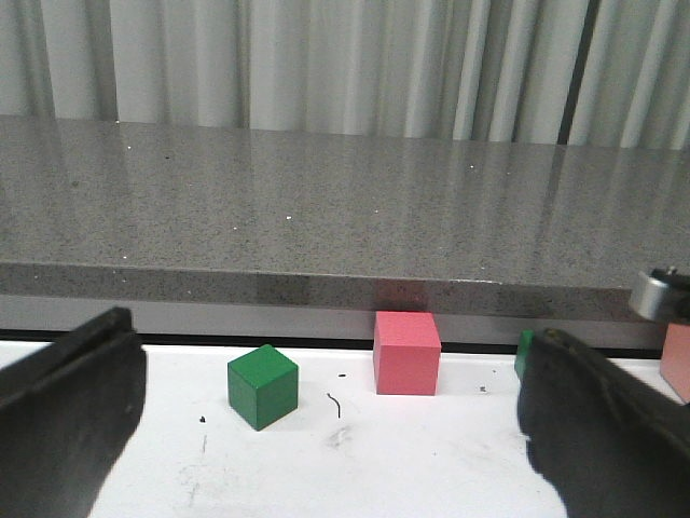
Input: Quick check: the pink cube near (405, 337) wider than 13 centimeters? (Y/N)
Output: N.
